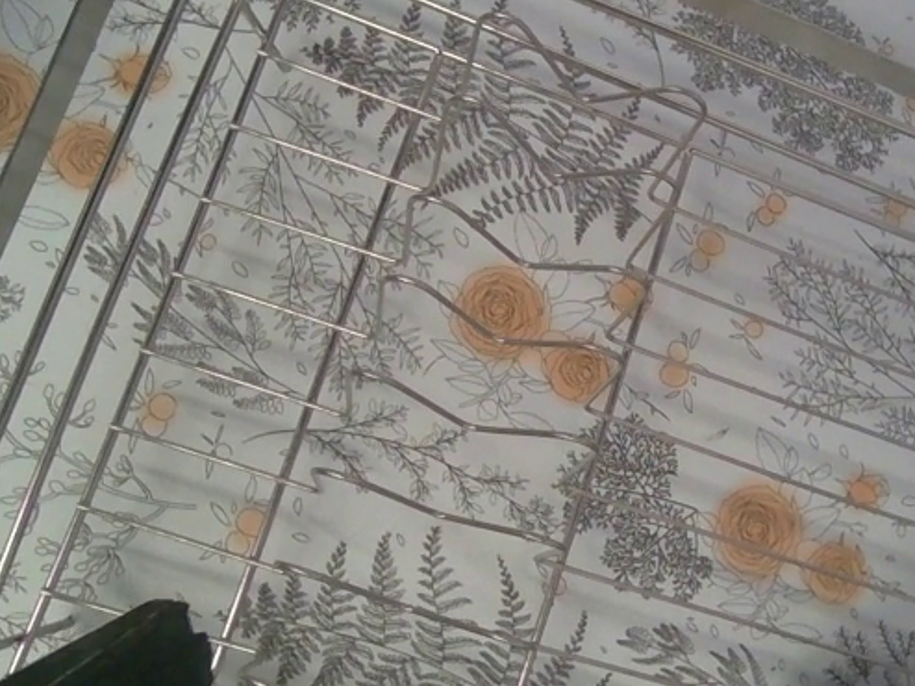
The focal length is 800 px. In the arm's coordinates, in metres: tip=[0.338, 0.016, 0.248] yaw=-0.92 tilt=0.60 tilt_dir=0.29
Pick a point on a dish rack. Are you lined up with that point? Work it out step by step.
Dish rack: pixel (715, 377)
Where the gripper would land if lowered vertically: (460, 507)
Offset right in the image ≈ 0.111 m
Offset up in the image ≈ 0.055 m
Image right, in the arm's axes = (cos(yaw), sin(yaw)) = (cos(-0.92), sin(-0.92)) = (0.606, -0.796)
Image up, in the arm's axes = (-sin(yaw), cos(yaw)) = (0.796, 0.606)
Move = offset right × image right + offset up × image up = 0.111 × (0.606, -0.796) + 0.055 × (0.796, 0.606) = (0.111, -0.055) m
New position = tip + move = (0.338, 0.016) + (0.111, -0.055) = (0.449, -0.039) m
Length of the move = √(0.111² + (-0.055)²) = 0.124 m
Lined up (within 0.02 m)? 0.124 ≥ 0.02, so no
